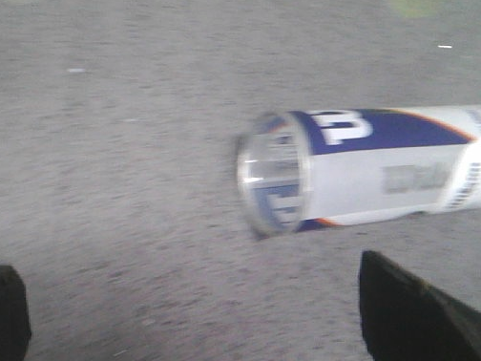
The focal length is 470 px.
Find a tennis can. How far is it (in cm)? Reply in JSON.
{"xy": [316, 169], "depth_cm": 25.1}
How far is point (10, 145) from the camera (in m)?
0.273
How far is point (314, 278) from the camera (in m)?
0.298
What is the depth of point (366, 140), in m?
0.264
